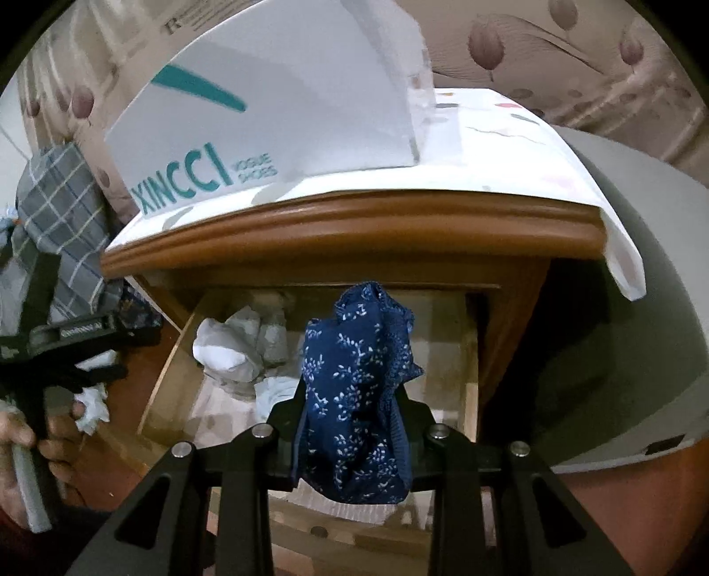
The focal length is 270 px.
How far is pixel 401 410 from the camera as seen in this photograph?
8.9cm

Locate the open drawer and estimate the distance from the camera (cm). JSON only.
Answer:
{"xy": [173, 354], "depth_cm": 30.2}

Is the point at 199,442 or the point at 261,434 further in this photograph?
the point at 199,442

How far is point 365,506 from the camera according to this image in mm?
206

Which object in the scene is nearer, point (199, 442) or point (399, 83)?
point (399, 83)

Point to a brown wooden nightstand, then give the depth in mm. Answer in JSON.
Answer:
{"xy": [354, 226], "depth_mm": 121}

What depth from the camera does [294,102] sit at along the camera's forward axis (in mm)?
108

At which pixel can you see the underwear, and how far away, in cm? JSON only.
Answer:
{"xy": [354, 398], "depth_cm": 8.6}

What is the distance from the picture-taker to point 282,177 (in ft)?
0.490

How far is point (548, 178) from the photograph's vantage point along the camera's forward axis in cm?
9.2

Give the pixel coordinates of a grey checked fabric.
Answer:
(62, 221)

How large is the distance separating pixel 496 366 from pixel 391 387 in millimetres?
187

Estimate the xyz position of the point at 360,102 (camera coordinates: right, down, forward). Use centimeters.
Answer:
(0.5, -9.6, 10.2)

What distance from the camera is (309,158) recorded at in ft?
0.442

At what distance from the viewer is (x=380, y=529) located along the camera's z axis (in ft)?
0.555

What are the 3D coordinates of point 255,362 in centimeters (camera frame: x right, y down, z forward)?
(-10.4, 6.3, 28.0)

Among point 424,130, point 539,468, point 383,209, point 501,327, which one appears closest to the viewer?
point 539,468

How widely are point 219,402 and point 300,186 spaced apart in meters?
0.306

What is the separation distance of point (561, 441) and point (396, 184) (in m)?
0.333

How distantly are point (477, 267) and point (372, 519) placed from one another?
0.233 m

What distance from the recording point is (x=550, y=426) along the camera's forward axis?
264 mm

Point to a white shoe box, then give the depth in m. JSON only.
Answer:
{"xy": [265, 119], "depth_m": 0.119}
